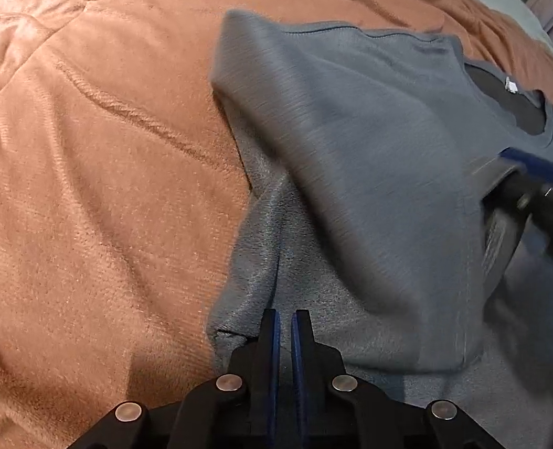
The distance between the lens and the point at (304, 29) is 20 cm.
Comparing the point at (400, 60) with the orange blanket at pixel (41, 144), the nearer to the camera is the orange blanket at pixel (41, 144).
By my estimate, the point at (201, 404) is 7 cm from the camera.
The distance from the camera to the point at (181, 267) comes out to 12 cm.
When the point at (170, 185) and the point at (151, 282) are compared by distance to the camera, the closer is the point at (151, 282).
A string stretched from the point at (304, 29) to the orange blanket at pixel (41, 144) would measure 19 cm.
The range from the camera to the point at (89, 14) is 17 cm.
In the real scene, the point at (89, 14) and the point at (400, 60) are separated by 24 cm, point to point.
